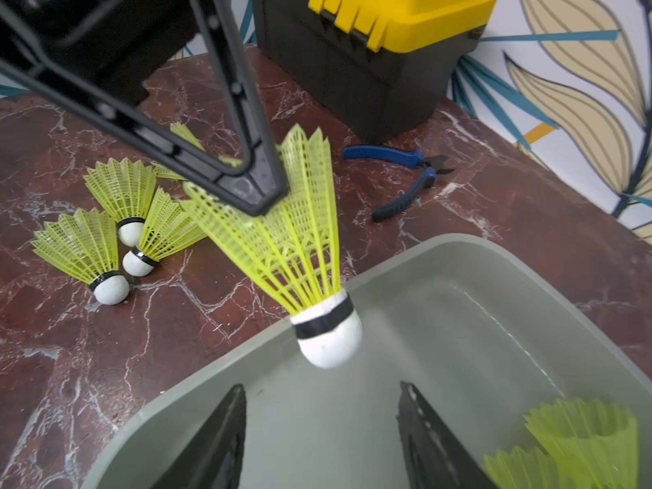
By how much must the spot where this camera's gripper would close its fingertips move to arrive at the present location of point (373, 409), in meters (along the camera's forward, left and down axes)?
(0.132, -0.040, 0.077)

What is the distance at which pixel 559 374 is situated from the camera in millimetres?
243

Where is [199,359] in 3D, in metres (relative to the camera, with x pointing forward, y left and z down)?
(0.239, 0.111, 0.094)

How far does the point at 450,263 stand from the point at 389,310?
73 millimetres

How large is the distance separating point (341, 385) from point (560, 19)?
50.1cm

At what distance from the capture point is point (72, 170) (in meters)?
0.34

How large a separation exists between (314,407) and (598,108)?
1.608 feet

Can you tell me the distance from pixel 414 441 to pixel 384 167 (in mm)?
345

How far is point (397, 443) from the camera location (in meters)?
0.22

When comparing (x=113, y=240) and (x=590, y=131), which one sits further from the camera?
(x=590, y=131)

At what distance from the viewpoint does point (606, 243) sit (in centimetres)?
34.6

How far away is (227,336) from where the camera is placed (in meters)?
0.25

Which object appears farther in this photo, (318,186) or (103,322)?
(103,322)

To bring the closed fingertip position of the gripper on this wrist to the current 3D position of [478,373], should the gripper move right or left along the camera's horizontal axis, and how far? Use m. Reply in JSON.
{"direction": "right", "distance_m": 0.137}

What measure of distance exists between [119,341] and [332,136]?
13.63 inches

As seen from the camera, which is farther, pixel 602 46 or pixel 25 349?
pixel 602 46

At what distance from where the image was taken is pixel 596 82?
35.7 centimetres

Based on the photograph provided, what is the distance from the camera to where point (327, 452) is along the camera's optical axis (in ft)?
0.69

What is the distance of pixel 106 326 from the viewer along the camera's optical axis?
24.7 centimetres

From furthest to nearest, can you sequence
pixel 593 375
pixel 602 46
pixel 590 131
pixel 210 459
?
pixel 590 131
pixel 602 46
pixel 593 375
pixel 210 459

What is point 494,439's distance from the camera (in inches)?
8.82

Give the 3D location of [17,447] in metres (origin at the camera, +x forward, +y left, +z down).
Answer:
(0.199, 0.226, 0.139)

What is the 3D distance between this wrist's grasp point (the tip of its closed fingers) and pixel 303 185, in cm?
6.9

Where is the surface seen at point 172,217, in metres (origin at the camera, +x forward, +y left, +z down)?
(0.261, 0.147, -0.024)

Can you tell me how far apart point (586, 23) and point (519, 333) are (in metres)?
0.37

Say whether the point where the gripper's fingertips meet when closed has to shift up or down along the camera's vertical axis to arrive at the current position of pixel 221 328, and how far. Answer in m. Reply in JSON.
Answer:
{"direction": "down", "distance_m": 0.023}

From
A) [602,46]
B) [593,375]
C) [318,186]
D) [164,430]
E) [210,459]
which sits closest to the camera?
[210,459]
